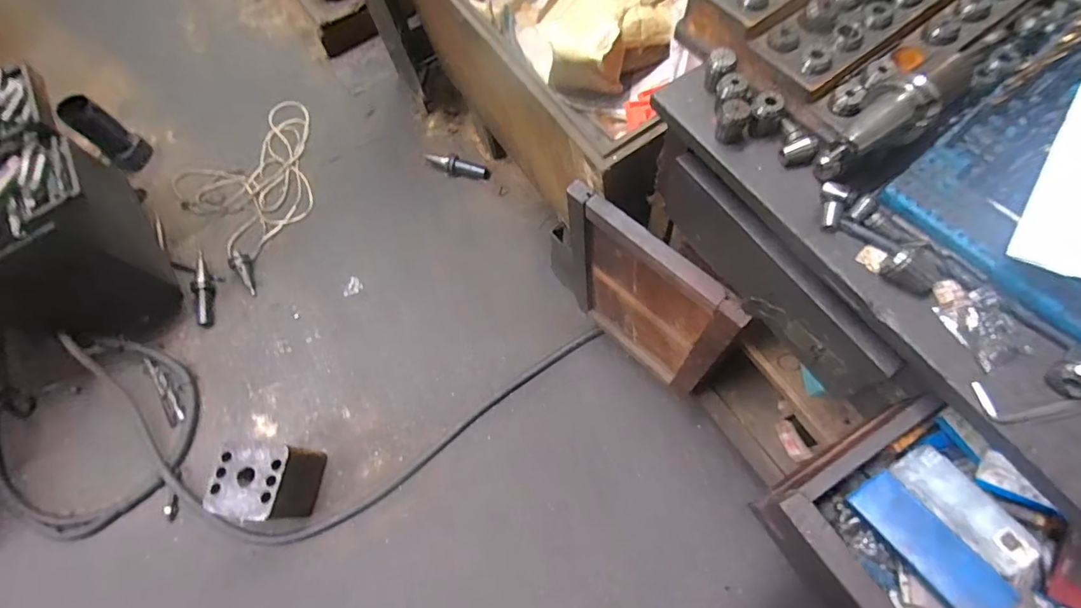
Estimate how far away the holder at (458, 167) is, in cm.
152.2
